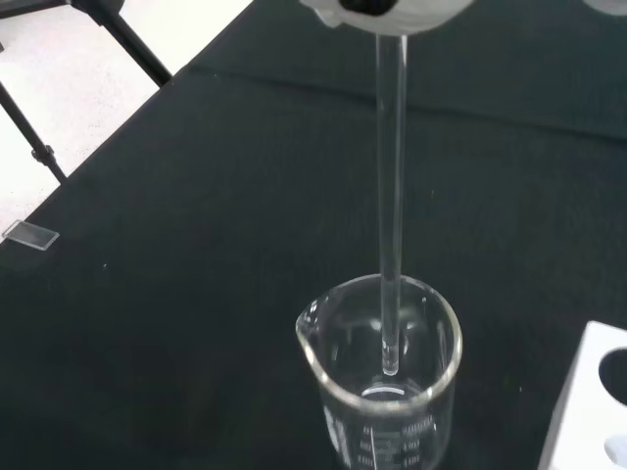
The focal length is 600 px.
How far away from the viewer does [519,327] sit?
36.4cm

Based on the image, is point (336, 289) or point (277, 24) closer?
point (336, 289)

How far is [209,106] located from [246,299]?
0.23 metres

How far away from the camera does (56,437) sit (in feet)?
1.16

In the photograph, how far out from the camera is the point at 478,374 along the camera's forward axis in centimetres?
34.6

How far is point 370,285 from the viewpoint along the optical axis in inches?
11.16

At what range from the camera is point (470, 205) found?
1.431ft

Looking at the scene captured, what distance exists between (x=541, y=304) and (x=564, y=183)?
4.41 inches

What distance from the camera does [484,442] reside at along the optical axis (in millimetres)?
320

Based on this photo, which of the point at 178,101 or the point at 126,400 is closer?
the point at 126,400

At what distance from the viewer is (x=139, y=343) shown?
1.282 ft

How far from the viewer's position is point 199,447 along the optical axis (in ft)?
1.11

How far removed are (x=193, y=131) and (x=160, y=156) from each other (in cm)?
3.9

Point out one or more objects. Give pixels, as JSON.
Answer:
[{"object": "glass rod", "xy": [392, 196]}, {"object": "beaker", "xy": [382, 393]}]

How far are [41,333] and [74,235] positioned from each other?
0.09 meters

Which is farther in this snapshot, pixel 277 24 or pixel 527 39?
pixel 277 24

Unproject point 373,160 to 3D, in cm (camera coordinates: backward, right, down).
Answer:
(-48.3, 4.6, -6.1)

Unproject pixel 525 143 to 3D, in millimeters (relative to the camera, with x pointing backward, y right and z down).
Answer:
(-473, 164, -73)
